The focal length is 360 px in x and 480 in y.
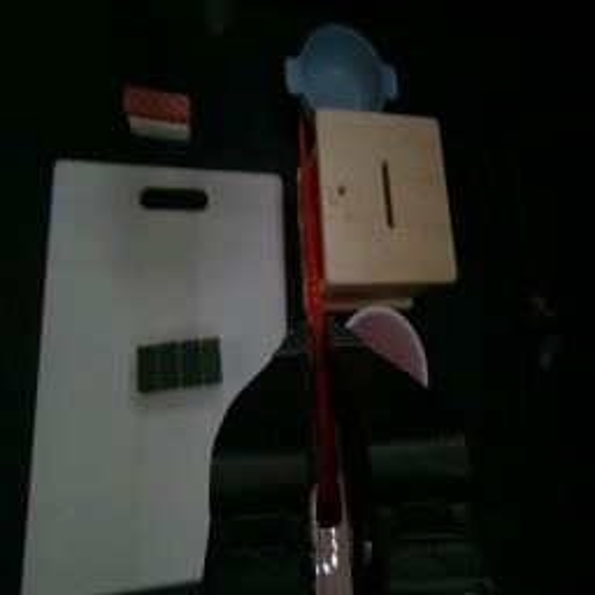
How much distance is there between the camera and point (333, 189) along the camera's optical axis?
0.39 metres

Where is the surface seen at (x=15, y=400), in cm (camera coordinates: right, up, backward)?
(-30.3, -8.2, -38.3)

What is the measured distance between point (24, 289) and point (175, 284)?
0.531 ft

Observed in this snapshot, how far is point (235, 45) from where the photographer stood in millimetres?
513

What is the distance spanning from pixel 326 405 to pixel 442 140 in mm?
547

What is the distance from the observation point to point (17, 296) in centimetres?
40.0

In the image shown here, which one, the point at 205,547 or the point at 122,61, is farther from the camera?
the point at 122,61

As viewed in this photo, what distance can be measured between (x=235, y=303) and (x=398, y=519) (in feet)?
1.30

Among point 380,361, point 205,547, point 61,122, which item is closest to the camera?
point 380,361

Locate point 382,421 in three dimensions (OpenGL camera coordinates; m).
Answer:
(0.018, -0.020, -0.080)

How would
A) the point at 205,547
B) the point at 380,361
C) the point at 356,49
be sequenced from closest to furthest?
1. the point at 380,361
2. the point at 205,547
3. the point at 356,49

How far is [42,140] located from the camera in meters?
0.43

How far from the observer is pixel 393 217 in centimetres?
40.4

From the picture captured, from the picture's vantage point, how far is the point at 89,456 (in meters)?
0.39

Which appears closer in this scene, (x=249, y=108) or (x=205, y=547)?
(x=205, y=547)

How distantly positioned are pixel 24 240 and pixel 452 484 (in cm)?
49.0

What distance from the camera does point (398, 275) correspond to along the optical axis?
0.40 meters

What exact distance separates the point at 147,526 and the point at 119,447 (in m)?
0.07

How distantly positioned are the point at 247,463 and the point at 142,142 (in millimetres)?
465

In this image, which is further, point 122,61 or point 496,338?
point 496,338

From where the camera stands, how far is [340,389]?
0.331 feet

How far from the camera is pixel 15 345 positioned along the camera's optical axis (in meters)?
0.39

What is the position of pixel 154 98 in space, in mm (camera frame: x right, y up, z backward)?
(-178, 183, -441)
